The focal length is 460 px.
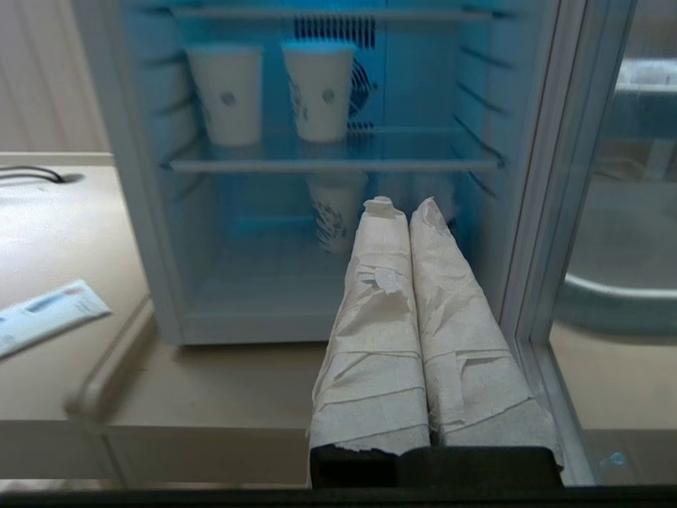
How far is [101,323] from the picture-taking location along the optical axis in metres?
0.559

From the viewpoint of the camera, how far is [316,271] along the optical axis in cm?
54.8

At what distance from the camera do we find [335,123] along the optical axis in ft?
1.548

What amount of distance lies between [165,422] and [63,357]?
16.2 cm

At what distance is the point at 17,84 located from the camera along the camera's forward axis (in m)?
0.981

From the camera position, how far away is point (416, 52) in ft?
1.804

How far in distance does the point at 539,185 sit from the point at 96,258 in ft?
2.041

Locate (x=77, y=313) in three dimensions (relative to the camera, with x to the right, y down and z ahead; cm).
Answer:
(-31.2, 7.2, 56.6)

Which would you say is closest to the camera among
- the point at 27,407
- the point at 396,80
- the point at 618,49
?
the point at 618,49

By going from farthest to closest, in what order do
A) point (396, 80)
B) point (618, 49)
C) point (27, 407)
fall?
1. point (396, 80)
2. point (27, 407)
3. point (618, 49)

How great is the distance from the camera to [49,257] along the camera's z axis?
0.699m

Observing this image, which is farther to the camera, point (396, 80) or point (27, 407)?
point (396, 80)

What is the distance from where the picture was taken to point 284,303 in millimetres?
500

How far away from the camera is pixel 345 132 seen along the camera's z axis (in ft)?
1.605

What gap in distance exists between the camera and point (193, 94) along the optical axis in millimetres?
469

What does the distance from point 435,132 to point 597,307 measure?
0.960 feet

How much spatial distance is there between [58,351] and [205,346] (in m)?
0.160

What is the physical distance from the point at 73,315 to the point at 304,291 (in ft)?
0.928

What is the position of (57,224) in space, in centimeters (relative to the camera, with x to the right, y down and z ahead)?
(-47.1, -4.9, 79.6)

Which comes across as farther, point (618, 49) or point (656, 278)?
point (656, 278)

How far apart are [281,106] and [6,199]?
0.686 m

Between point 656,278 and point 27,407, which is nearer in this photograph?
point 27,407

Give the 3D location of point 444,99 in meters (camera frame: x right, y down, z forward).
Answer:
(0.135, -0.197, 0.574)
